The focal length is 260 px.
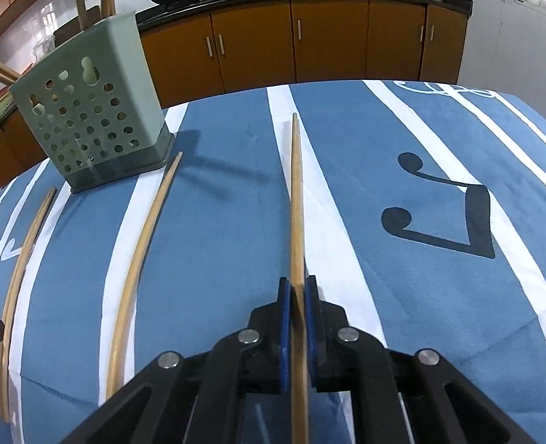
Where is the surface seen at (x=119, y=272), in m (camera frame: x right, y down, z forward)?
(-0.106, 0.034, 0.154)

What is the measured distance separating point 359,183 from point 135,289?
0.552ft

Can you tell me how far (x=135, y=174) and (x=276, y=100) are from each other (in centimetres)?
17.6

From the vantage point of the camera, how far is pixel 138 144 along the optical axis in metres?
0.20

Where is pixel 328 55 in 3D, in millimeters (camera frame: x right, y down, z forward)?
(276, -891, 1155)

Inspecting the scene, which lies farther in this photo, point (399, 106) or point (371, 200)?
point (399, 106)

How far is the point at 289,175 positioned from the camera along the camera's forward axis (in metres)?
0.19

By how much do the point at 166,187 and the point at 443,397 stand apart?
214 mm

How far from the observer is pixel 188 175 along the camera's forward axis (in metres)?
0.21

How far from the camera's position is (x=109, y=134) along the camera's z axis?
187 millimetres

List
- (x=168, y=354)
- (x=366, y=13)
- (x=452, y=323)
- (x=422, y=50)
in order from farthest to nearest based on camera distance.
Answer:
(x=422, y=50), (x=366, y=13), (x=452, y=323), (x=168, y=354)

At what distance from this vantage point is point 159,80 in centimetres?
110.5

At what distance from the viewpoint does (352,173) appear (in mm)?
187

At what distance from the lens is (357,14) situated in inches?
38.35

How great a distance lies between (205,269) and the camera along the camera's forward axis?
14.8cm

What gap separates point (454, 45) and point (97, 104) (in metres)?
1.92

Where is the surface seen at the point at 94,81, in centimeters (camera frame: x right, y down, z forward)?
(-14.3, -10.8, 14.5)

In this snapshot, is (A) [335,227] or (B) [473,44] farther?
(B) [473,44]

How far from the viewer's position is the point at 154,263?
15.5 cm

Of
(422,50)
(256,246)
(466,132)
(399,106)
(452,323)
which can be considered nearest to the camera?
(452,323)

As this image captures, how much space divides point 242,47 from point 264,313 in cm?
133.3

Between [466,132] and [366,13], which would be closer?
[466,132]

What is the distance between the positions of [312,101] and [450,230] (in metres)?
0.21
